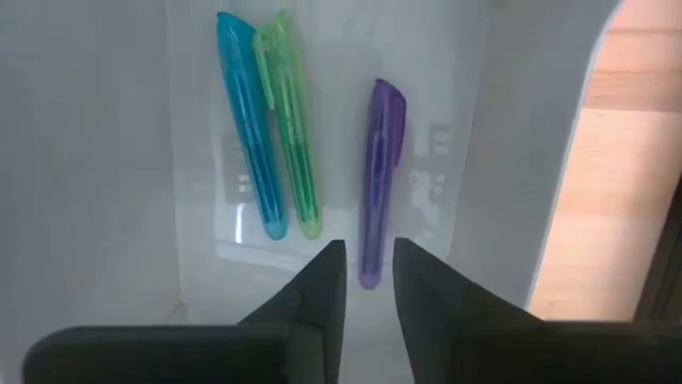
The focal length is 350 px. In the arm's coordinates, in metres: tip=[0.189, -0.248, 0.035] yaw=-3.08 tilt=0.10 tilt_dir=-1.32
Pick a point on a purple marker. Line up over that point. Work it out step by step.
Purple marker: at (382, 144)
Where the gripper would land: (364, 209)
Gap right in the image ≈ 0.007 m
Gap up in the image ≈ 0.029 m
Image right, in the arm's axes = (cos(yaw), sin(yaw)) = (cos(-3.08), sin(-3.08)) = (-0.998, -0.062)
Image up, in the arm's axes = (-sin(yaw), cos(yaw)) = (0.062, -0.998)
Move = gap right · image right + gap up · image up = 0.007 · (-0.998, -0.062) + 0.029 · (0.062, -0.998) = (-0.005, -0.029) m
Target = tip + move = (0.189, -0.248) + (-0.005, -0.029) = (0.184, -0.277) m
Distance to move = √((-0.005)² + (-0.029)²) = 0.029 m
Lined up before moving (within 0.02 m)? 0.029 ≥ 0.02, so no
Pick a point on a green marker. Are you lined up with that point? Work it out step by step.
Green marker: at (275, 42)
Where the gripper would land: (364, 209)
Gap right in the image ≈ -0.036 m
Gap up in the image ≈ 0.068 m
Image right, in the arm's axes = (cos(yaw), sin(yaw)) = (cos(-3.08), sin(-3.08)) = (-0.998, -0.062)
Image up, in the arm's axes = (-sin(yaw), cos(yaw)) = (0.062, -0.998)
Move = gap right · image right + gap up · image up = -0.036 · (-0.998, -0.062) + 0.068 · (0.062, -0.998) = (0.040, -0.066) m
Target = tip + move = (0.189, -0.248) + (0.040, -0.066) = (0.229, -0.314) m
Distance to move = √(0.040² + (-0.066)²) = 0.077 m
Lined up (within 0.02 m)? 0.077 ≥ 0.02, so no
